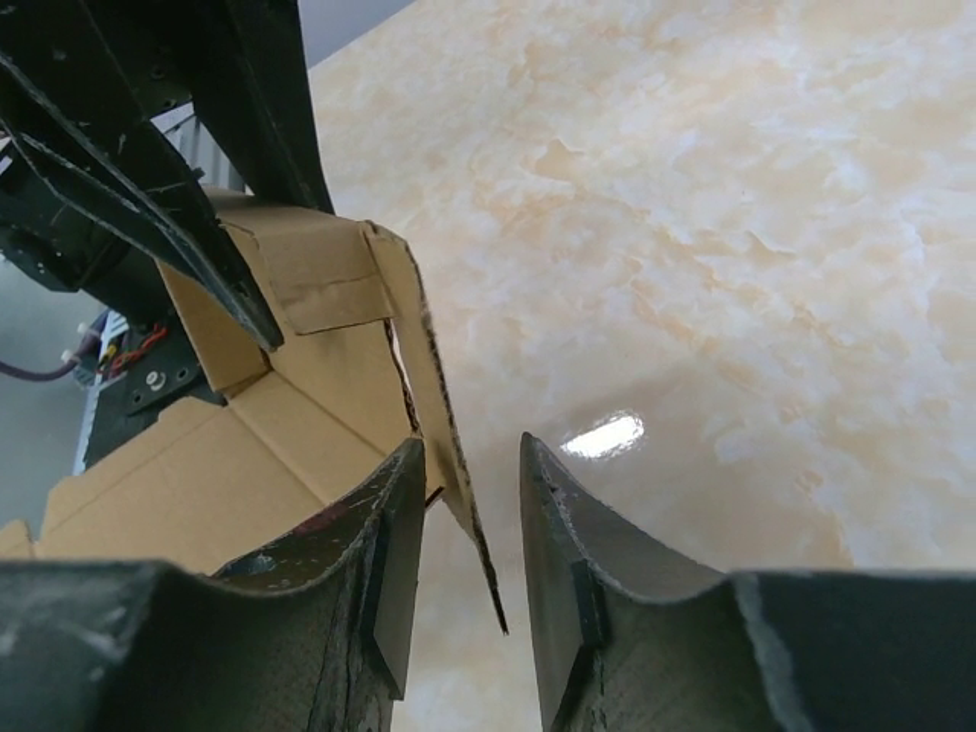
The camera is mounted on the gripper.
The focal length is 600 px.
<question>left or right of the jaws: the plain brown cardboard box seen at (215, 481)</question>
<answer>Relative to my fingers, the plain brown cardboard box seen at (215, 481) is on my left.</answer>
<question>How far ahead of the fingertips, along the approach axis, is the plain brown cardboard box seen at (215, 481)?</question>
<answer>Along the tool axis, the plain brown cardboard box seen at (215, 481) sits beyond the tool tip by 0.8 inches.</answer>
